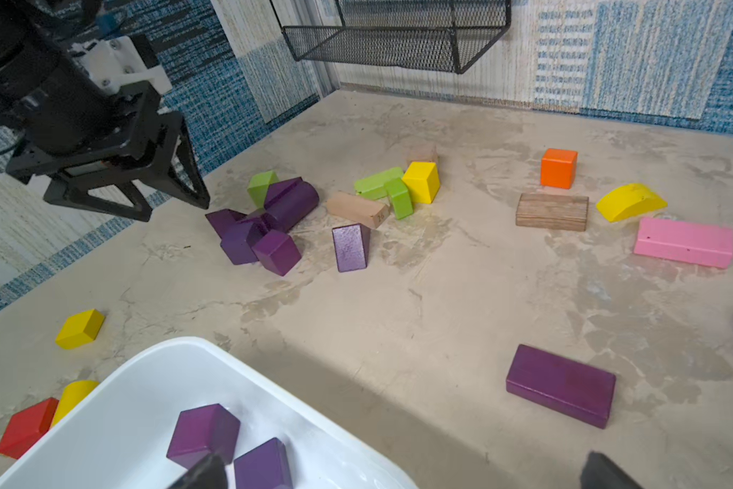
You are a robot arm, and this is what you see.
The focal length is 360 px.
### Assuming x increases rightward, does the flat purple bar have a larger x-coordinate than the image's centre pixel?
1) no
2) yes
2) yes

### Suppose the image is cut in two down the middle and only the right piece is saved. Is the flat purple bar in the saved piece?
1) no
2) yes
2) yes

